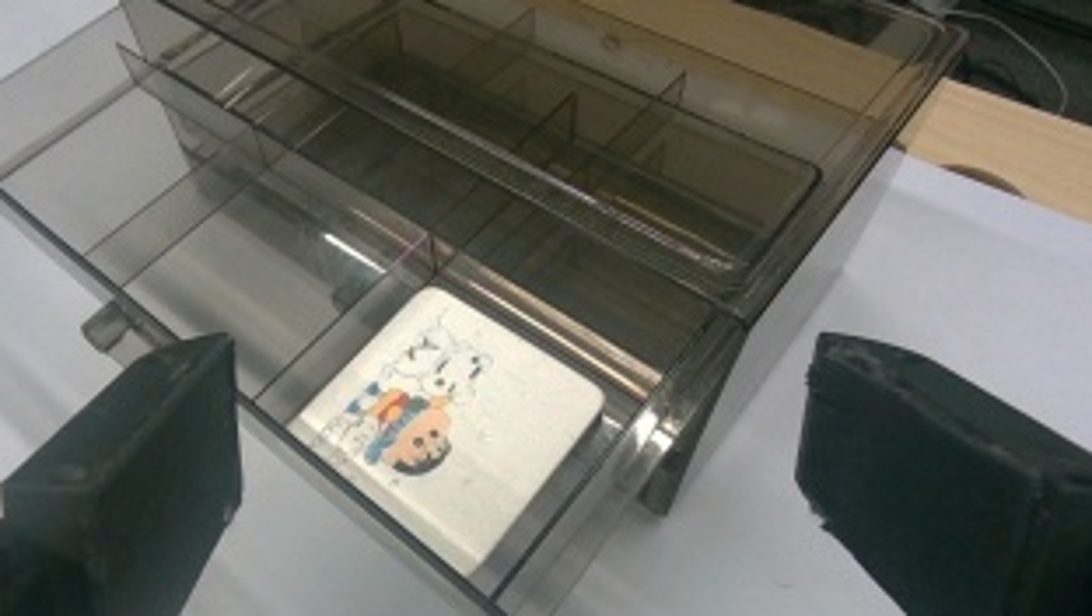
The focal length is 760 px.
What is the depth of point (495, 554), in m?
0.162
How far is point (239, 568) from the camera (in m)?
0.238
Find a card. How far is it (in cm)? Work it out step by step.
Position in the image: (449, 421)
Endpoints: (369, 347), (539, 488)
Span in pixels = √((539 − 369)² + (488 − 347)²) = 221 px
Real span ≈ 5.5 cm
Distance = focal length × real span / span in pixels = 760 × 5.5 / 221 = 18.9 cm
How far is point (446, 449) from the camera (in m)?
0.175
